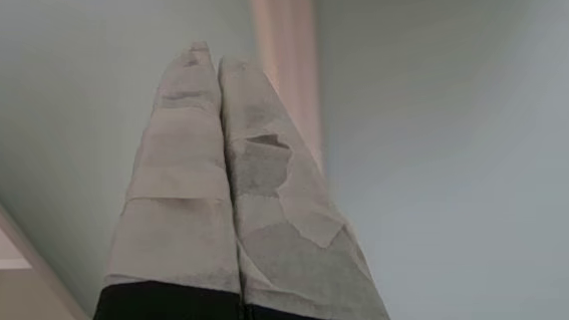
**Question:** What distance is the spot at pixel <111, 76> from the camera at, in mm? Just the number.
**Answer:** 244

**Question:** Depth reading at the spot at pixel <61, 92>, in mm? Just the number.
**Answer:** 255

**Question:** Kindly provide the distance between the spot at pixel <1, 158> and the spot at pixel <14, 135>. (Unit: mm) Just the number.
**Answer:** 25

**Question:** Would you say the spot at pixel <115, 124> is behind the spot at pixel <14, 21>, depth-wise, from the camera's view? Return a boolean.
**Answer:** True

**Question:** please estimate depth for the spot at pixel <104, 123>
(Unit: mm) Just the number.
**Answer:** 270

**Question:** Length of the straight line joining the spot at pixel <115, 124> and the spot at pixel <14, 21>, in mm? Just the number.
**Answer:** 66

